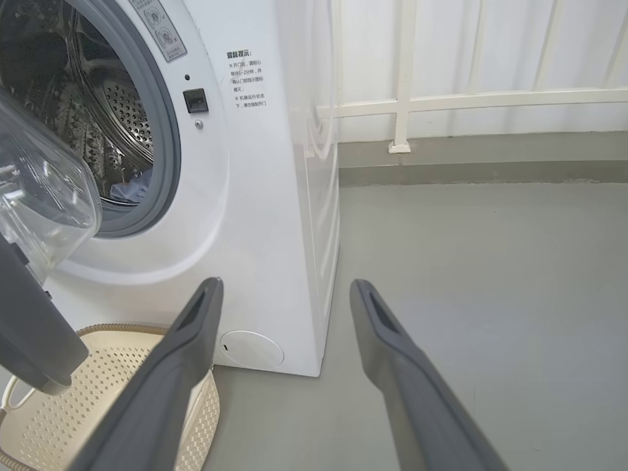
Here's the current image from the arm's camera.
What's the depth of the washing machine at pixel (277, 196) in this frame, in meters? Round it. Close to 0.33m.
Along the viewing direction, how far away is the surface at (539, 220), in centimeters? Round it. I'd say 85cm.
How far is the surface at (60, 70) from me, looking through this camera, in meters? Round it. About 0.48m.
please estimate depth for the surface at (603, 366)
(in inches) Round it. Roughly 20in from the viewpoint.
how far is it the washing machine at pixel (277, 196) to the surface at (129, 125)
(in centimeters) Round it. Straight line: 47cm.
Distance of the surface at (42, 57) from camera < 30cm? No
